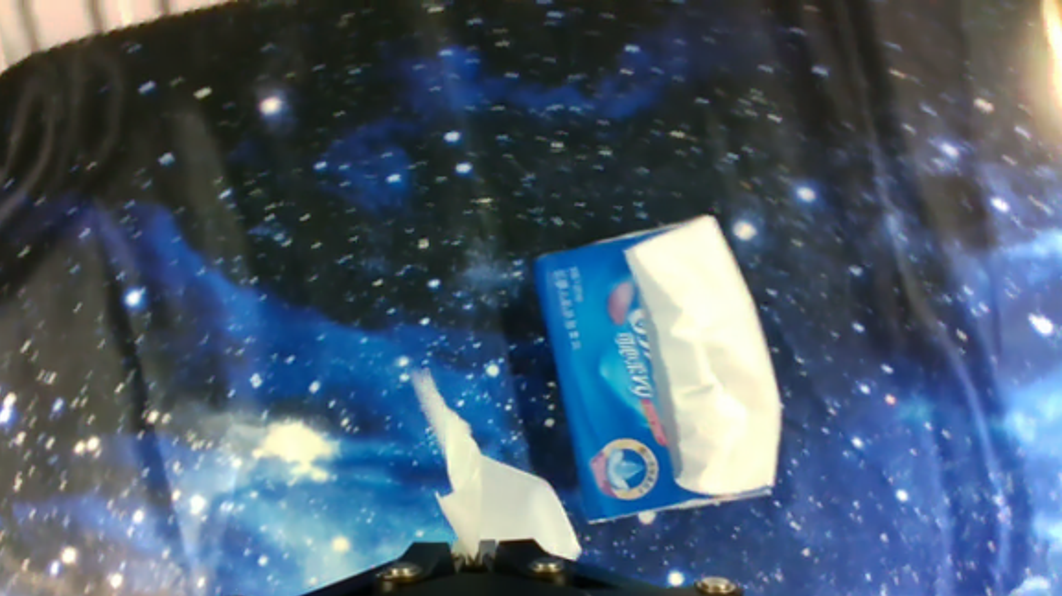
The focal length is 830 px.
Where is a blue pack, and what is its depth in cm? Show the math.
Position in the image: (593, 313)
Edges: (588, 247), (650, 510)
Apparent span = √((650 - 588)² + (510 - 247)²) = 270 px
Actual span ≈ 13.5 cm
Depth = focal length × actual span / apparent span = 830 × 13.5 / 270 = 41.5 cm
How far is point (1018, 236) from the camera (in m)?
0.444
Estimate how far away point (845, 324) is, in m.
0.453
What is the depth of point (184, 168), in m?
0.465
